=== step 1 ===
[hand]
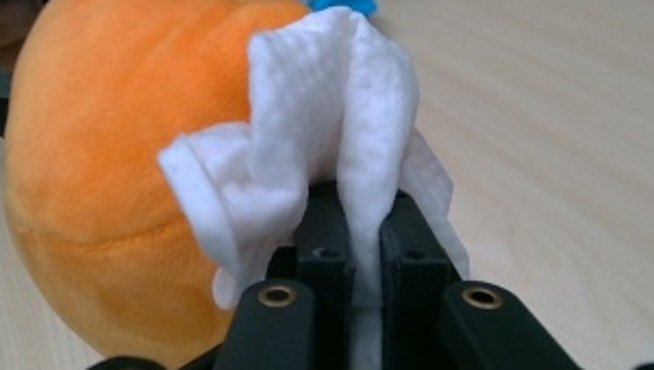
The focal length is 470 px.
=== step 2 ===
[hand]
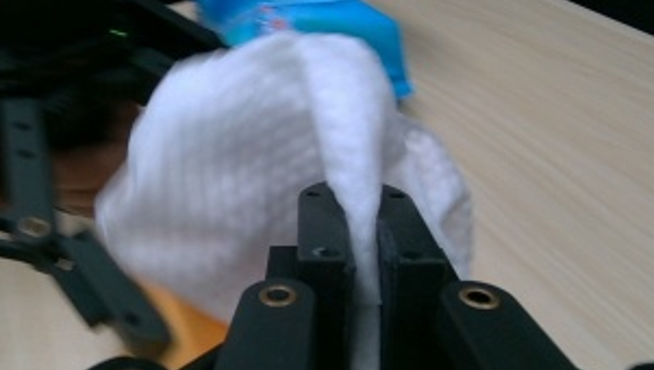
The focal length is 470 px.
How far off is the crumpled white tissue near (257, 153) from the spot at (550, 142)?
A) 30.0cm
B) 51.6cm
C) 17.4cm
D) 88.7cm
A)
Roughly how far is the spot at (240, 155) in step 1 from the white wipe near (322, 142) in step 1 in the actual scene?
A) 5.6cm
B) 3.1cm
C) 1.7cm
C)
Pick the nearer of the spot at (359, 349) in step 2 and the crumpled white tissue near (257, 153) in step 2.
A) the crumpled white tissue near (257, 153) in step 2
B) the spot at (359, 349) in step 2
B)
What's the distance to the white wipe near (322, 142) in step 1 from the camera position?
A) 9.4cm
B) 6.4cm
A)
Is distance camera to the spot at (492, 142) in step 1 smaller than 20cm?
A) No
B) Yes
A)
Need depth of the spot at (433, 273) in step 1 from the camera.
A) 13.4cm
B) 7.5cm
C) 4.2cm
B)
